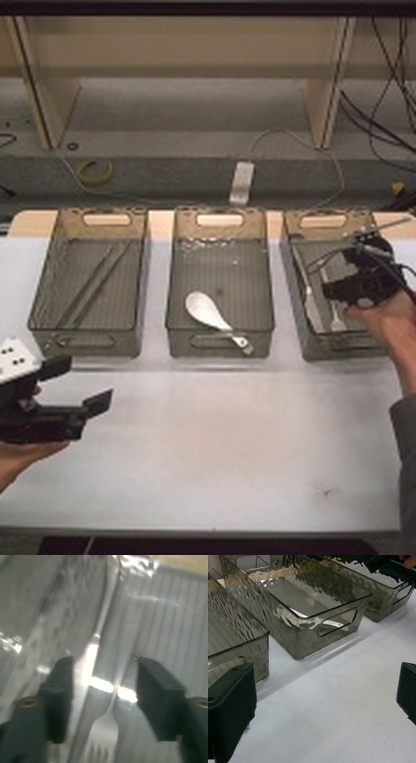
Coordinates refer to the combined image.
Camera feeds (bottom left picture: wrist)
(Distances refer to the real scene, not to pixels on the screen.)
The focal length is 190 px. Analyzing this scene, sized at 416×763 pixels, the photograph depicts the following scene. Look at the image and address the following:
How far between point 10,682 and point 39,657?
0.038 metres

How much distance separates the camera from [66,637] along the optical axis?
7.82 inches

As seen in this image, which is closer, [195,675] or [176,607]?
[195,675]

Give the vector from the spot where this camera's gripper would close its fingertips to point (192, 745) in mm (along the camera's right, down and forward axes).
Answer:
(28, 20, -52)

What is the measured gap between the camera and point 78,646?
0.642 feet

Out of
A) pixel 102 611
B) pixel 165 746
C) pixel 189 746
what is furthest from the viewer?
pixel 102 611

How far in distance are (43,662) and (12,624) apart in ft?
0.190

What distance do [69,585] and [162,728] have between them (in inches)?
7.75

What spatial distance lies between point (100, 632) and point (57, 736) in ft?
0.466

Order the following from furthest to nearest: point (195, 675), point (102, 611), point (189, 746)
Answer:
point (102, 611) → point (195, 675) → point (189, 746)

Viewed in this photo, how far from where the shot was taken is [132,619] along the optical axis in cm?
20.9

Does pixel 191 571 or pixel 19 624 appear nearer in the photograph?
pixel 19 624

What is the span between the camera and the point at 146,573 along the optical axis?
231 millimetres

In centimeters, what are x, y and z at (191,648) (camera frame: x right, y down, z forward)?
(8.8, -1.1, 20.0)

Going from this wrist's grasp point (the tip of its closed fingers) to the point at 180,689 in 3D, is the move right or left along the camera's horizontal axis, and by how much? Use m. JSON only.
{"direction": "right", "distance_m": 0.029}

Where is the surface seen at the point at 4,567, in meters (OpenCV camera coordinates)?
(-0.125, -0.116, 0.227)

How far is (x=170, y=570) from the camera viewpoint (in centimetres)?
23.3

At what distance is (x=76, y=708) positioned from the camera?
0.174 meters

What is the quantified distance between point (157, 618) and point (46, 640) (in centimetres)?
12.2

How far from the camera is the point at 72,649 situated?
0.194m

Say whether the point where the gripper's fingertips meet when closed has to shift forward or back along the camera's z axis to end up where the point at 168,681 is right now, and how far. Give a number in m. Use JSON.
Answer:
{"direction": "back", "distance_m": 0.036}

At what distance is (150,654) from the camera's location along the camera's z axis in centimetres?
19.6

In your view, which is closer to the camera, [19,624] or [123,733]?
[123,733]

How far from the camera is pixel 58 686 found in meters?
0.072

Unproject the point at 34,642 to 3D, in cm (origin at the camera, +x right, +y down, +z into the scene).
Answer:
(-7.5, -1.8, 19.6)

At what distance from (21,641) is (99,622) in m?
0.086

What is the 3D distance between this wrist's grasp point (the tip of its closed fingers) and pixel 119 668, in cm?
7.8
